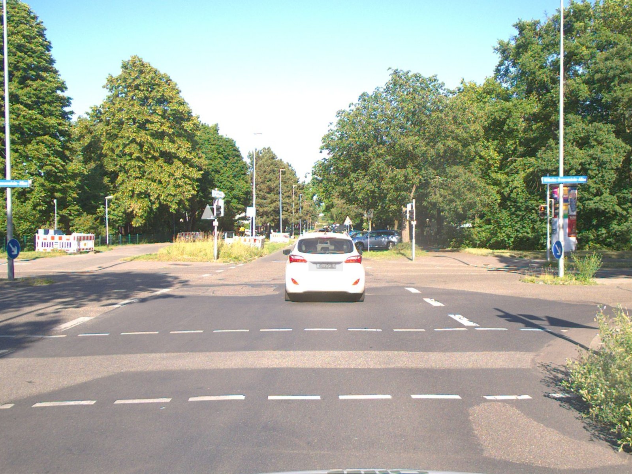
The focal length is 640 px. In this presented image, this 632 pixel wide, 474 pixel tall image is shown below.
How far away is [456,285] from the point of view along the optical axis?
60.3 ft

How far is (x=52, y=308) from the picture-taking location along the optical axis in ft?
43.0

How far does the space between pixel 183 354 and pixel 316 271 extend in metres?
5.28

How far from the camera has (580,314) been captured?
485 inches

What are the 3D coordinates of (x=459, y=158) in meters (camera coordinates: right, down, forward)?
(10.02, -5.25, 44.09)

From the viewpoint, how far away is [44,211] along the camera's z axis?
49436mm

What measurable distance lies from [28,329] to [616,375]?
887 centimetres

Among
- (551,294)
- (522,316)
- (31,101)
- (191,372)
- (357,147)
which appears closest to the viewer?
(191,372)

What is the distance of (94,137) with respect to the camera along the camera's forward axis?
213 feet

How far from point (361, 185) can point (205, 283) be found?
2226 centimetres

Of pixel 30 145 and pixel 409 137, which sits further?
pixel 30 145

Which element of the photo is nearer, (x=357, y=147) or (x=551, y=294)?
(x=551, y=294)

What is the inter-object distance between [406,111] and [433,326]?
29.5 meters

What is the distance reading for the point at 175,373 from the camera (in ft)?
23.4

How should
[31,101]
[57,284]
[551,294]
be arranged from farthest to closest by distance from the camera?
[31,101], [57,284], [551,294]

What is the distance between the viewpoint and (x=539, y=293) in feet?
54.0

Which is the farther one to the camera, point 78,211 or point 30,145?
point 78,211

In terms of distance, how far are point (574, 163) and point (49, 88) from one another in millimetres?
37020

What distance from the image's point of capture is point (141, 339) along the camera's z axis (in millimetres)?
9382

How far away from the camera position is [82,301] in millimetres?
14367

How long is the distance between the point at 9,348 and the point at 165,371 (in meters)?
3.14

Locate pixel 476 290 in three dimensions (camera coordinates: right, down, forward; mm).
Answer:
(4395, 1383, 17272)

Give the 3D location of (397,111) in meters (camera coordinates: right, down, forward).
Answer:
(5.06, -7.41, 39.30)
